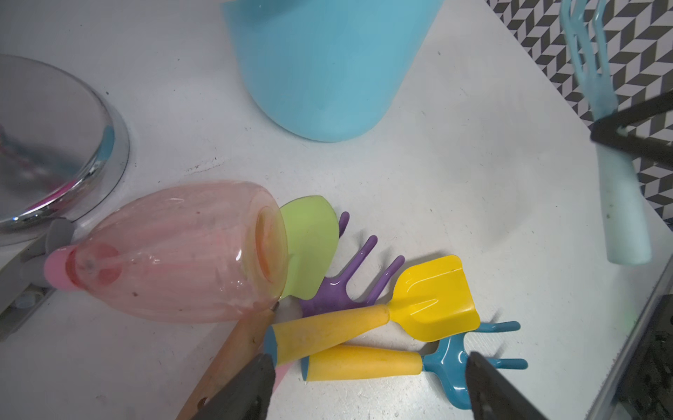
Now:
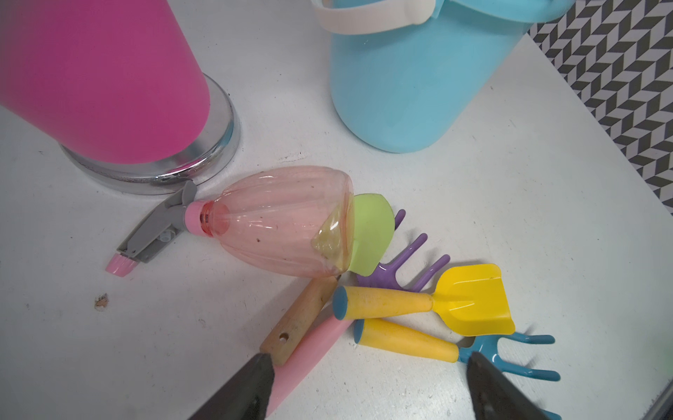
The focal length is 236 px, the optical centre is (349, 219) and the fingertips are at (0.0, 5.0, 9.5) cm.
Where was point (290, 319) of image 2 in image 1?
[211, 378]
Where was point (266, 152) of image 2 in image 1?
[168, 163]
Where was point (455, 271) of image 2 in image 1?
[413, 270]
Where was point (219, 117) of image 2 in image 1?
[90, 125]
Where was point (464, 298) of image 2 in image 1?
[425, 297]
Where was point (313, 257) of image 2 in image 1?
[218, 300]
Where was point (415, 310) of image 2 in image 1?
[369, 328]
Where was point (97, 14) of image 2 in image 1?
out of view
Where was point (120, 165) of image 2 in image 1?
out of view
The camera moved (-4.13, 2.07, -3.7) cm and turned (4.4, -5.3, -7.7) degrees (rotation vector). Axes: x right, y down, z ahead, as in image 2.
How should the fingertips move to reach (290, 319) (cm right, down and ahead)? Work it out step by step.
Same point in image 1: (211, 378)
Lens distortion: small
Corrected for the turn = (211, 378) rotated by (-4.4, 5.3, 7.7) degrees = (212, 377)
Parallax in x = 212 - 290 = -78 px
Pixels from centre = 212 - 349 = -137 px
Depth = (focal length × move right - pixels from centre × move ahead) / parallax = (236 × (-4.13) - (-137) × (-3.7)) / (-78) = (-974.68 - 506.9) / (-78) = -1481.58 / (-78) = 19.0 cm
Right of the camera ≈ -4.8 cm
Down from the camera ≈ 7.6 cm
Offset = (right, down, depth) - fingertips = (-4.8, 7.6, 19.0) - (0.0, 5.0, 9.5) = (-4.8, 2.6, 9.5) cm
If I closed now, would that point be between the fingertips? no
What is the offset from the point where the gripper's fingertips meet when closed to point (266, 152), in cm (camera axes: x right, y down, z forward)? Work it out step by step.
Same point in image 1: (168, 163)
Lens distortion: small
Corrected for the turn = (168, 163) rotated by (-4.4, 5.3, 7.7) degrees = (210, 164)
Parallax in x = 210 - 266 = -56 px
Pixels from centre = 210 - 349 = -139 px
Depth = (focal length × move right - pixels from centre × move ahead) / parallax = (236 × (-4.13) - (-139) × (-3.7)) / (-56) = (-974.68 - 514.3) / (-56) = -1488.98 / (-56) = 26.6 cm
Right of the camera ≈ -9.5 cm
Down from the camera ≈ -7.1 cm
Offset = (right, down, depth) - fingertips = (-9.5, -7.1, 26.6) - (0.0, 5.0, 9.5) = (-9.5, -12.1, 17.1) cm
If I closed now, would that point be between the fingertips? no
